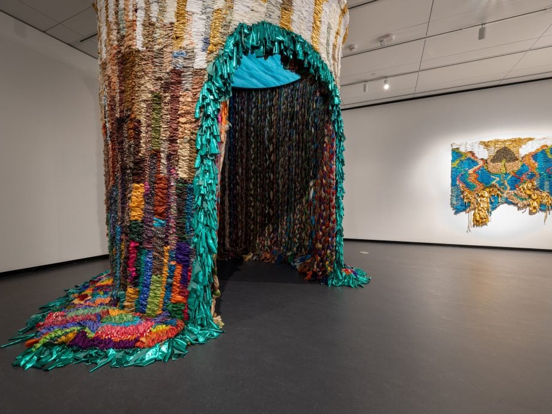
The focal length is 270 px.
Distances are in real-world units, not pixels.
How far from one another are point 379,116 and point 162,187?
431 cm

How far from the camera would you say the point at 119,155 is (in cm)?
148

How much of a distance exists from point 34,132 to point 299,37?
2.72m

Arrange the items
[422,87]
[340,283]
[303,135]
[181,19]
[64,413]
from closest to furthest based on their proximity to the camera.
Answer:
[64,413], [181,19], [340,283], [303,135], [422,87]

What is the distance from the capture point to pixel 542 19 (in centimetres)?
242

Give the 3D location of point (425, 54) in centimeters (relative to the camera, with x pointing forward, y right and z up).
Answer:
(306, 174, 178)

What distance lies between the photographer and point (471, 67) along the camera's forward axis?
11.0 ft

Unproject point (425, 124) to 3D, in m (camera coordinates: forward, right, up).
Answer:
(4.32, 2.47, 1.35)

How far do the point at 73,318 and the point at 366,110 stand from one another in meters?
4.83

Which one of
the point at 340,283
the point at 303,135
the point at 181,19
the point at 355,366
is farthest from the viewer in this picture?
the point at 303,135

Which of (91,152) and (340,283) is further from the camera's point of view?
(91,152)

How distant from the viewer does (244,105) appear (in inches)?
119

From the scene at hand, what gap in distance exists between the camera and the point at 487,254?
349 cm

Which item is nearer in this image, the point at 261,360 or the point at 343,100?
the point at 261,360

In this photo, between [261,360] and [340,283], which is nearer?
[261,360]

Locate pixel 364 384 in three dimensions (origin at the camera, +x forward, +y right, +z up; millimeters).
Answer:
(994, 334, -665)

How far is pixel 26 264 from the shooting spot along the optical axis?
2629 millimetres

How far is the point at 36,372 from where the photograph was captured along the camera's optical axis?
3.63 ft

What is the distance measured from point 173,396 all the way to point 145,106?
1273 mm

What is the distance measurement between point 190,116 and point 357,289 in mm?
1680

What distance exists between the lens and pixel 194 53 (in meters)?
1.36

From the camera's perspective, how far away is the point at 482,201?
3913mm

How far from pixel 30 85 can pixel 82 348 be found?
2749 millimetres
